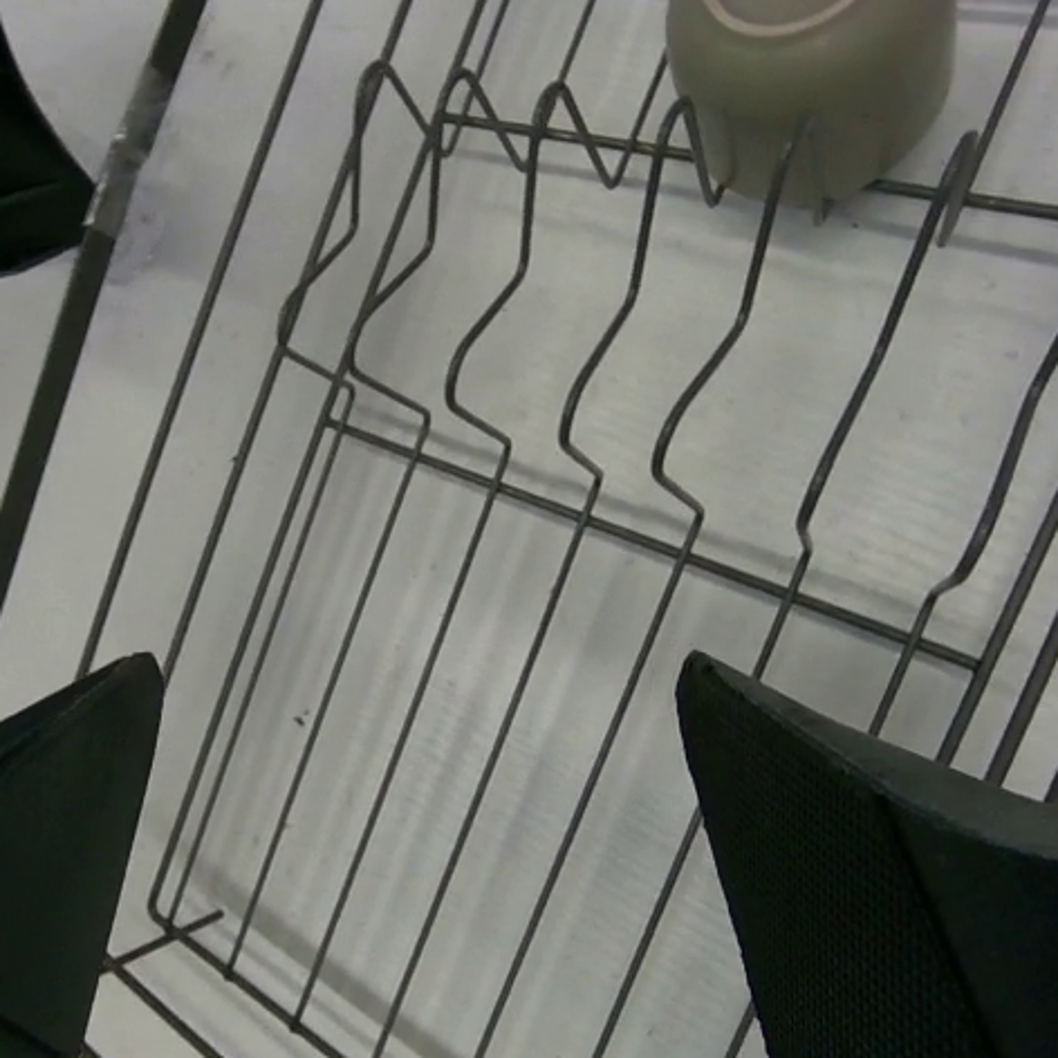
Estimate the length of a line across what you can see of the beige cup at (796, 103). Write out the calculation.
Actual span ≈ 6.1 cm
Edge pixels: (693, 103), (942, 103)
Apparent span = 942 - 693 = 249 px
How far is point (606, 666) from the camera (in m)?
0.274
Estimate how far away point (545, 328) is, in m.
0.293
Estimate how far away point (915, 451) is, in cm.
23.9
